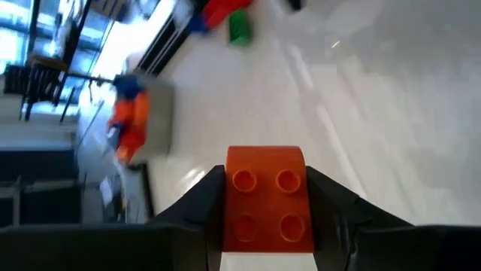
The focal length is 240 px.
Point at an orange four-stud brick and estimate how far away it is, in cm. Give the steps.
Pixel: (267, 199)
Endpoints: (268, 146), (268, 252)
Span in the image = 252 − 146 = 106 px
Actual span ≈ 3.8 cm
Distance = focal length × actual span / span in the image = 240 × 3.8 / 106 = 8.6 cm
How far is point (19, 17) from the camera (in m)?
2.742
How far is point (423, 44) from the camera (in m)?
0.218
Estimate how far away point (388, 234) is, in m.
0.047
